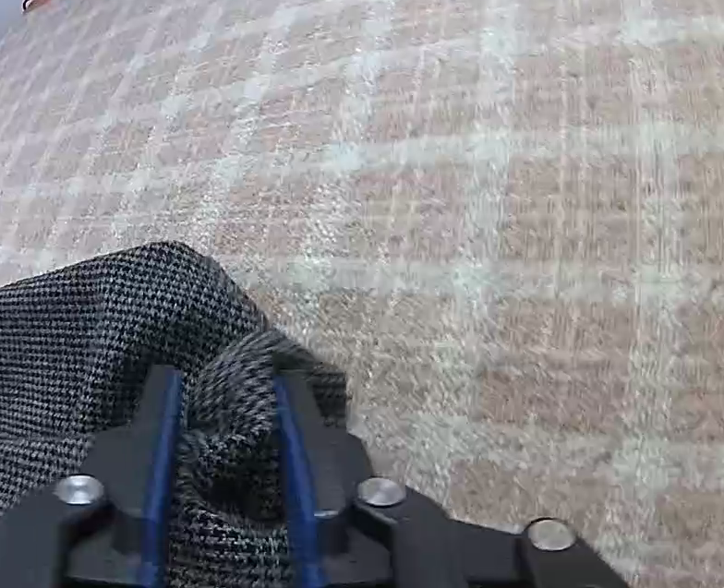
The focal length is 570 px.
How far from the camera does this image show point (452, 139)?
0.546ft

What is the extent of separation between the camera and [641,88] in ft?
0.470

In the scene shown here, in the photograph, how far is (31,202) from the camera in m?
0.265

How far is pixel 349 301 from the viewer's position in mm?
163

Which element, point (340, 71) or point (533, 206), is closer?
point (533, 206)

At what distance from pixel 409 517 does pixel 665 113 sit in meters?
0.126

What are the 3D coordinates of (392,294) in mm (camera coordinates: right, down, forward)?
(8, 0, 159)

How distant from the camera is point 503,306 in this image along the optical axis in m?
0.143

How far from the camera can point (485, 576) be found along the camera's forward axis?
0.240 feet

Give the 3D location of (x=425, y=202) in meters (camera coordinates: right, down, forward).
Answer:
(0.019, -0.026, 0.163)

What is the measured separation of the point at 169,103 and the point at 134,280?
118mm

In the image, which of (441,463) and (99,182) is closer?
(441,463)

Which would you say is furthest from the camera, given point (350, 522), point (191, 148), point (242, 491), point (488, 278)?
point (191, 148)

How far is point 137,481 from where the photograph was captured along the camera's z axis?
0.081m

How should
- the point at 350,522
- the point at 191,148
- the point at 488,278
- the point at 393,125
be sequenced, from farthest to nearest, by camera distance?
the point at 191,148 → the point at 393,125 → the point at 488,278 → the point at 350,522

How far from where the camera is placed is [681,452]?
0.368 feet

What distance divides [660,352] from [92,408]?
0.500 ft

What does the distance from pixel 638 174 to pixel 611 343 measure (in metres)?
0.045

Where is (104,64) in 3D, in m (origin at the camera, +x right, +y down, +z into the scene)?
(-0.143, -0.131, 0.282)

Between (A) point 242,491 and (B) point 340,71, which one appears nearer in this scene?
(A) point 242,491

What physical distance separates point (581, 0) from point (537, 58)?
29 millimetres

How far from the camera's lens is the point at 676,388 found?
4.62 inches

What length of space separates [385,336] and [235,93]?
126 millimetres
